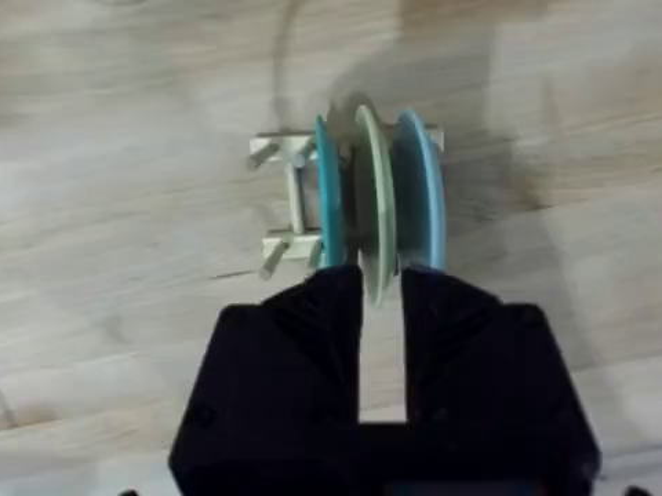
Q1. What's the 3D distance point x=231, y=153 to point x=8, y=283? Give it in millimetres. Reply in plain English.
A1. The distance is about 198 millimeters.

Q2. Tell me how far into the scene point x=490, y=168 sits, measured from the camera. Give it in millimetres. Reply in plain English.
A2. It's 338 millimeters away.

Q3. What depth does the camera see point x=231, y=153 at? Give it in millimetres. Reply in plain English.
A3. I'd say 352 millimeters.

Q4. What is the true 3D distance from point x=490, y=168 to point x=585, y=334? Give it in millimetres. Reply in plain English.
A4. Estimated: 151 millimeters.

